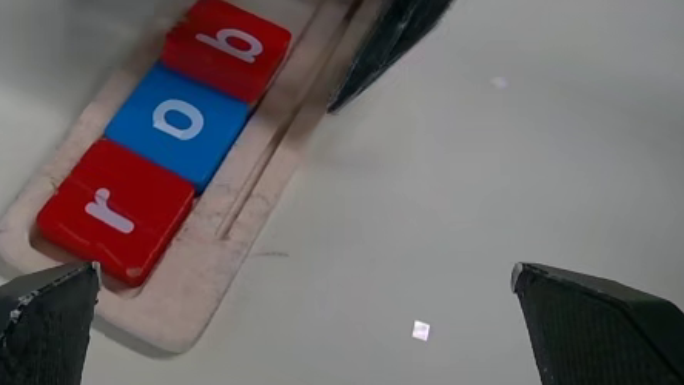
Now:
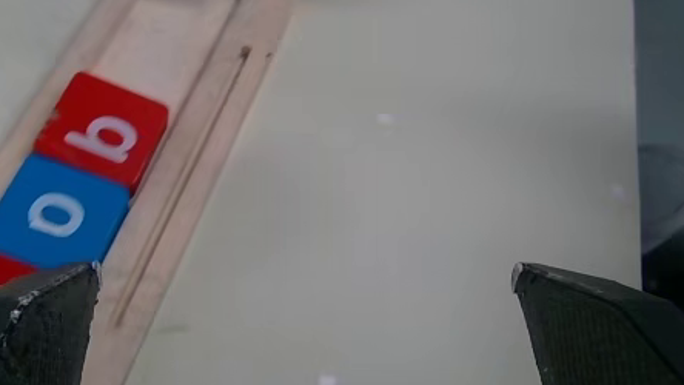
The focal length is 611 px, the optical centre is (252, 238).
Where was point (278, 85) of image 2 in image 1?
hidden
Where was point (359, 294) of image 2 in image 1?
[460, 240]
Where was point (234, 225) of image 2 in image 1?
[341, 159]
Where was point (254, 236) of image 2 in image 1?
[360, 171]
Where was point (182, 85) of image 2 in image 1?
[301, 17]
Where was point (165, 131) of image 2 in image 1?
[280, 63]
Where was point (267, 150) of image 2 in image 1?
[377, 92]
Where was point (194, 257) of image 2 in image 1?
[301, 184]
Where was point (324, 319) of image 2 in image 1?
[424, 258]
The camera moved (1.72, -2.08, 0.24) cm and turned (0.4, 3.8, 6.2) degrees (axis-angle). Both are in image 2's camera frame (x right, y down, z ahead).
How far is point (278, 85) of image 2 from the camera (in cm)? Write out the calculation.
In image 1: hidden, so can't triangulate
Depth ≈ 20.4 cm
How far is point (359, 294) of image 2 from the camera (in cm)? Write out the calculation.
In image 1: (460, 240)
Lens distortion: small
Corrected for the turn = (460, 240) rotated by (-0.4, -3.8, -6.2) degrees = (415, 224)
Disparity in y = 224 − 294 = -70 px
Pixels from centre = 224 − 238 = -14 px
Depth = (focal length × move down − pixels from centre × move ahead) / disparity = (611 × (-2.08) − (-14) × 0.24) / (-70) = (-1270.88 − (-3.36)) / (-70) = -1267.52 / (-70) = 18.1 cm
